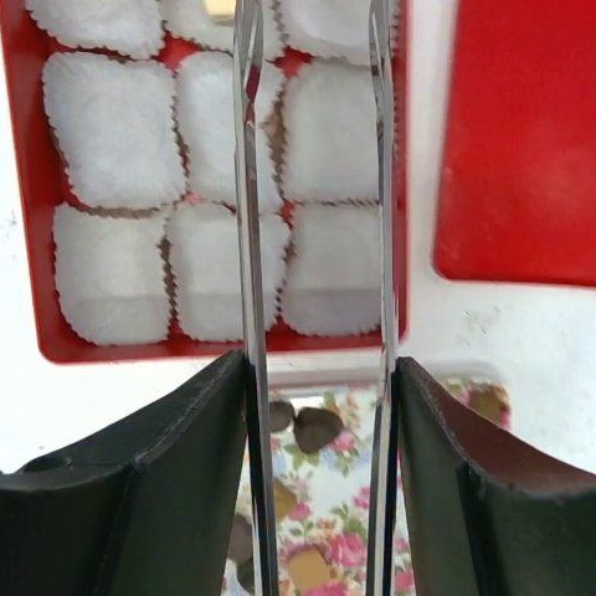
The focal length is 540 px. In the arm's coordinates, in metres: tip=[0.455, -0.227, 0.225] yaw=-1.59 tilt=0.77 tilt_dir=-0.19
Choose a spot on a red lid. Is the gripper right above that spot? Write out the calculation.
Red lid: pixel (586, 138)
Going straight down, the gripper lands at: (286, 292)
Offset right in the image ~ 0.201 m
Offset up in the image ~ 0.101 m
Image right, in the arm's axes = (cos(yaw), sin(yaw)) = (cos(-1.59), sin(-1.59)) = (-0.019, -1.000)
Image up, in the arm's axes = (-sin(yaw), cos(yaw)) = (1.000, -0.019)
Move = offset right * image right + offset up * image up = 0.201 * (-0.019, -1.000) + 0.101 * (1.000, -0.019) = (0.097, -0.203) m
New position = tip + move = (0.455, -0.227) + (0.097, -0.203) = (0.552, -0.430) m
Distance to move = sqrt(0.097**2 + (-0.203)**2) = 0.225 m
Lined up (within 0.02 m)? 0.225 >= 0.02, so no
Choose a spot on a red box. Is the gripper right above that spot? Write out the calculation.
Red box: pixel (139, 354)
Going straight down, the gripper lands at: (286, 292)
Offset right in the image ~ -0.084 m
Offset up in the image ~ -0.033 m
Image right, in the arm's axes = (cos(yaw), sin(yaw)) = (cos(-1.59), sin(-1.59)) = (-0.019, -1.000)
Image up, in the arm's axes = (-sin(yaw), cos(yaw)) = (1.000, -0.019)
Move = offset right * image right + offset up * image up = -0.084 * (-0.019, -1.000) + (-0.033) * (1.000, -0.019) = (-0.031, 0.085) m
New position = tip + move = (0.455, -0.227) + (-0.031, 0.085) = (0.424, -0.142) m
Distance to move = sqrt((-0.031)**2 + 0.085**2) = 0.090 m
Lined up (within 0.02 m)? 0.090 >= 0.02, so no
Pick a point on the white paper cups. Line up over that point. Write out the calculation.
White paper cups: pixel (112, 130)
Going straight down, the gripper lands at: (286, 292)
Offset right in the image ~ -0.098 m
Offset up in the image ~ 0.093 m
Image right, in the arm's axes = (cos(yaw), sin(yaw)) = (cos(-1.59), sin(-1.59)) = (-0.019, -1.000)
Image up, in the arm's axes = (-sin(yaw), cos(yaw)) = (1.000, -0.019)
Move = offset right * image right + offset up * image up = -0.098 * (-0.019, -1.000) + 0.093 * (1.000, -0.019) = (0.095, 0.096) m
New position = tip + move = (0.455, -0.227) + (0.095, 0.096) = (0.550, -0.131) m
Distance to move = sqrt(0.095**2 + 0.096**2) = 0.135 m
Lined up to begin with (within 0.02 m)? 0.135 >= 0.02, so no
